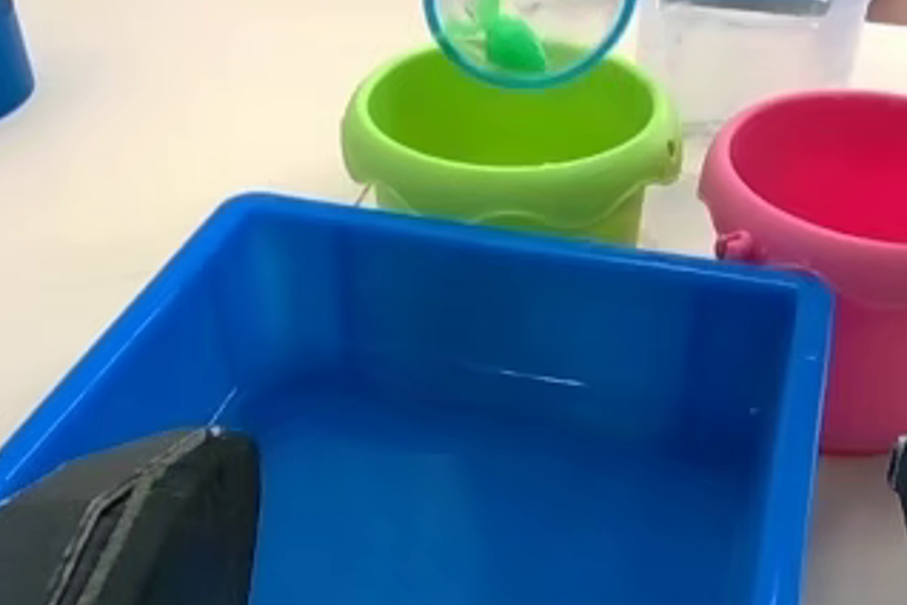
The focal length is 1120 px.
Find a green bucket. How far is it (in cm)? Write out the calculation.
Position in the image: (586, 164)
Edges: (348, 111), (681, 160)
Span in pixels = √((681 − 348)² + (160 − 111)²) = 337 px
True span ≈ 10.8 cm
Depth = focal length × true span ÷ span in pixels = 1120 × 10.8 ÷ 337 = 35.9 cm
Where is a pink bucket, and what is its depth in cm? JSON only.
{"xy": [891, 195], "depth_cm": 38.3}
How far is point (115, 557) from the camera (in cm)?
6.6
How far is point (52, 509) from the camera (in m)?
0.07
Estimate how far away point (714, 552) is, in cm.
31.2
